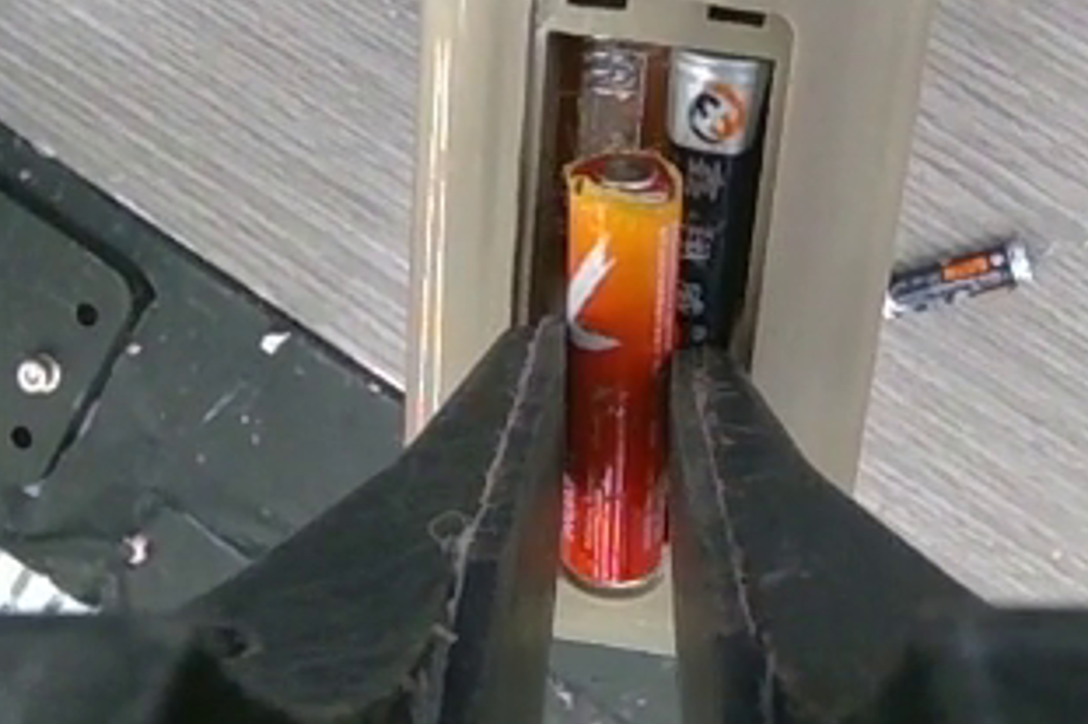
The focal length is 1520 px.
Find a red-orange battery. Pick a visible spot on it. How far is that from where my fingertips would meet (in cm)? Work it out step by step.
Where the fingertips would meet: pixel (610, 373), depth ≈ 14.9 cm
Red-orange battery: pixel (627, 194), depth ≈ 13.6 cm
Ahead = object depth − fingertip depth = 13.6 − 14.9 = -1.3 cm
Right of the fingertips ≈ 0.2 cm
Down from the fingertips ≈ -1.7 cm
Distance = √(ahead² + right² + down²) = √((-1.3)² + 0.2² + (-1.7)²) = 2.1 cm
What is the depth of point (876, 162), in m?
0.146
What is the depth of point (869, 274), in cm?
15.1
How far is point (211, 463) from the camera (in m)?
0.396
